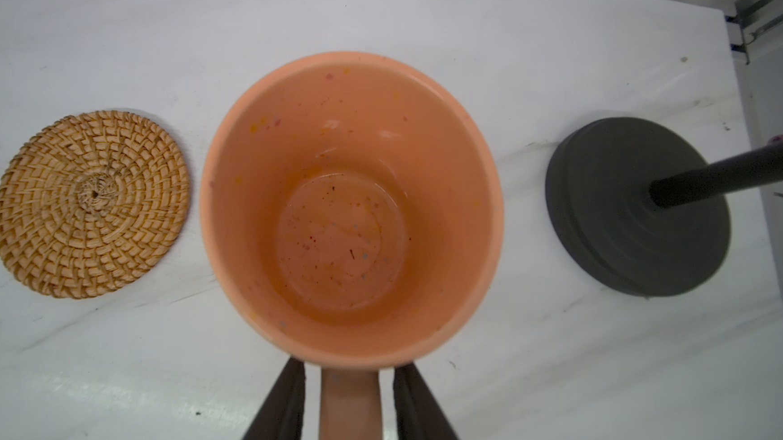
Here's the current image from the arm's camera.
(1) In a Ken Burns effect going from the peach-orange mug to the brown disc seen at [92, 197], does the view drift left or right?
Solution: left
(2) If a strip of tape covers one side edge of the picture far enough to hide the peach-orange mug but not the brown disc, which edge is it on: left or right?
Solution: right
